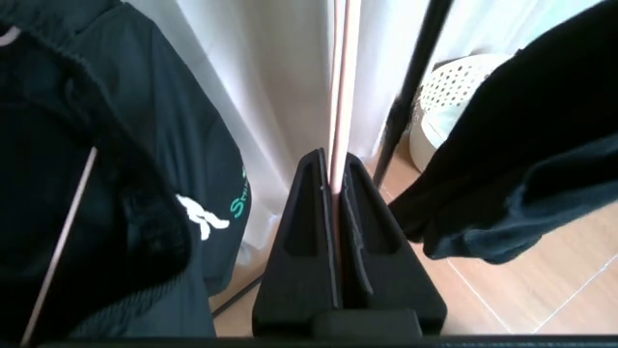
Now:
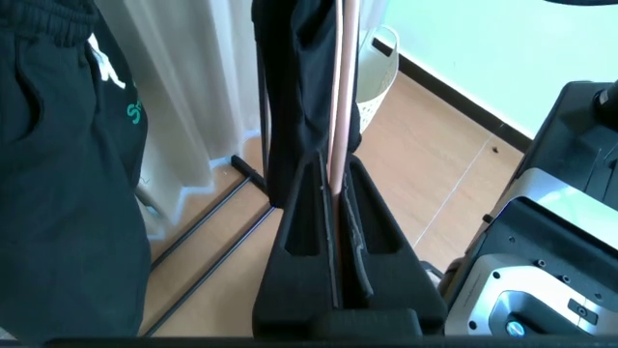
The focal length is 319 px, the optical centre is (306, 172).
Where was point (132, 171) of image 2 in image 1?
[229, 271]
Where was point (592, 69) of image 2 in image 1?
out of view
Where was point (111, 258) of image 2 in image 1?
out of view
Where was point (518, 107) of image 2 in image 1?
out of view
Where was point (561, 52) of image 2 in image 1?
out of view
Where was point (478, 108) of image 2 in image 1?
out of view
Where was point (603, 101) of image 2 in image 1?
out of view
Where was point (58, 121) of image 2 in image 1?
out of view
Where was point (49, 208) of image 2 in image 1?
out of view
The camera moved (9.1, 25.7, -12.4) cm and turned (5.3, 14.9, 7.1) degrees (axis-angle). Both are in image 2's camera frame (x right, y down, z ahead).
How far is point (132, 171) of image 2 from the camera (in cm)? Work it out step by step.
In image 1: (229, 271)
Lens distortion: small
Corrected for the turn = (229, 271) rotated by (-5.3, -14.9, -7.1) degrees = (146, 332)
Shift in y = 332 - 171 = 161 px
Pixels from centre = 332 - 172 = 160 px
Depth = (focal length * move down - pixels from centre * move ahead) / shift = (319 * 25.7 - 160 * (-12.4)) / 161 = (8198.3 - (-1984)) / 161 = 10182.3 / 161 = 63.2 cm
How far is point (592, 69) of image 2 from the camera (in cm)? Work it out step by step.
In image 1: out of view, so can't triangulate
Estimated depth: about 116.5 cm
